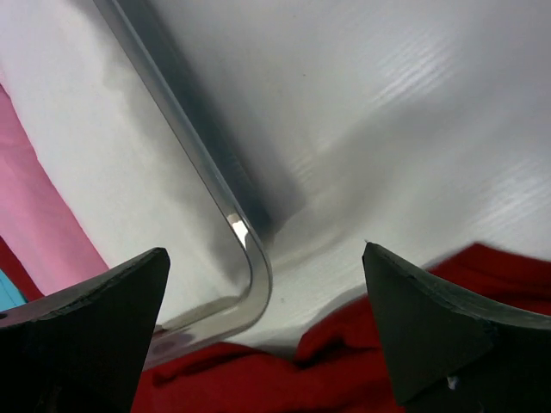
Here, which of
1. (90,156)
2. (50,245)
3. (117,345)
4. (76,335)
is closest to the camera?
(76,335)

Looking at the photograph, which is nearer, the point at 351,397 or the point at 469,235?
the point at 469,235

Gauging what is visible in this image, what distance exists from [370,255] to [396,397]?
0.053m

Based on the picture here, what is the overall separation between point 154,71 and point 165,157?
0.161 feet

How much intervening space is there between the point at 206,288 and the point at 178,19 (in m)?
0.200

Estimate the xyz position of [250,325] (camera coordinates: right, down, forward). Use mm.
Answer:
(-15, 68, 198)

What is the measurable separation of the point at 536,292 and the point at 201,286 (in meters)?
0.206

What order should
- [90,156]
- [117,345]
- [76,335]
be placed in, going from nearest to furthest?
1. [76,335]
2. [117,345]
3. [90,156]

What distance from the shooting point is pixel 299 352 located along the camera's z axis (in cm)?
27.6

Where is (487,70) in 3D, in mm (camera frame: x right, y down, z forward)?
(121, -80, 194)

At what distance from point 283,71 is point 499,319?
210 mm

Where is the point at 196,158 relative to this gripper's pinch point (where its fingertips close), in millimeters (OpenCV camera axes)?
(-41, -48, 45)

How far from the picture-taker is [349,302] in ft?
0.877

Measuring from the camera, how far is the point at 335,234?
256mm

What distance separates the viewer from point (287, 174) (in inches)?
10.11

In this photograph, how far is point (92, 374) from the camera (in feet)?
0.292

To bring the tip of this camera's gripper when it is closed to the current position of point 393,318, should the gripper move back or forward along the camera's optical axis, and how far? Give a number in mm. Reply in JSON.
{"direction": "back", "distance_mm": 35}

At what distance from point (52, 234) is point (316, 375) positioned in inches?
8.96

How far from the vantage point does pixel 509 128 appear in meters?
0.198

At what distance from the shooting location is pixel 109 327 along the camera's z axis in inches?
3.86

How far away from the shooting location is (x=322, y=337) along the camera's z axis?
0.264 metres

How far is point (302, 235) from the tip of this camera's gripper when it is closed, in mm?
119

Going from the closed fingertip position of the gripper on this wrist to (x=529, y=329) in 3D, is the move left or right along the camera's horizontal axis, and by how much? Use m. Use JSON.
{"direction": "right", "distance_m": 0.047}

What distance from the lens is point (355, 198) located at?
9.56 inches

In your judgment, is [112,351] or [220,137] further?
[220,137]

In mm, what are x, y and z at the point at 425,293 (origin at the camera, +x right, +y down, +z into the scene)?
(39, 23, 90)

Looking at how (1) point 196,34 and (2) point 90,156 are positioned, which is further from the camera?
(1) point 196,34
